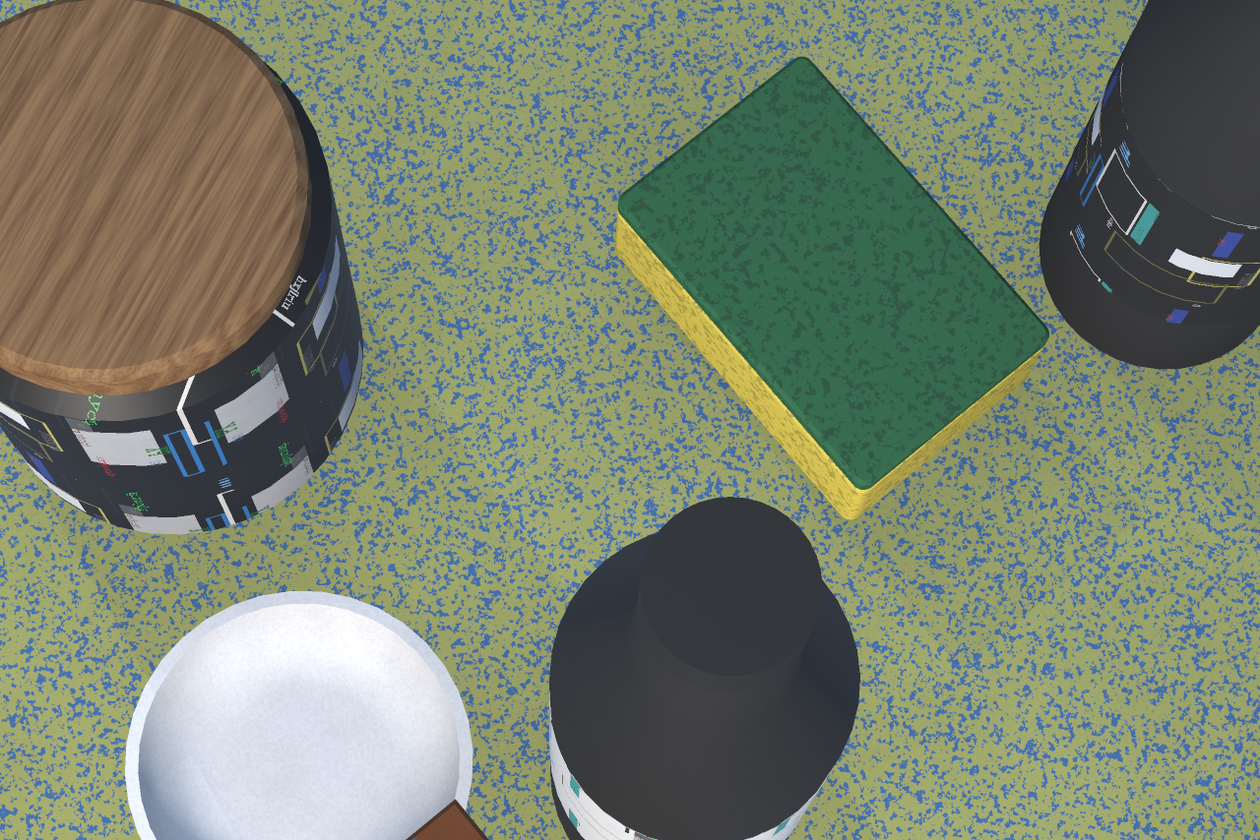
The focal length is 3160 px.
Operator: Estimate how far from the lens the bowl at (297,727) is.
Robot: ~29.1 inches.
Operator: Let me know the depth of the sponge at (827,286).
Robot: ~28.8 inches.
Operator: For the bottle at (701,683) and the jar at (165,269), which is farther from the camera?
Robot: The jar.
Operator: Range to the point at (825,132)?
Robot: ~29.1 inches.
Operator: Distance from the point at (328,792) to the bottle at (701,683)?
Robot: ~9.0 inches.
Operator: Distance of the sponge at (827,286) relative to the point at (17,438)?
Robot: ~7.4 inches.
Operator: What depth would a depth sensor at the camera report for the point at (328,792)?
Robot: ~29.0 inches.
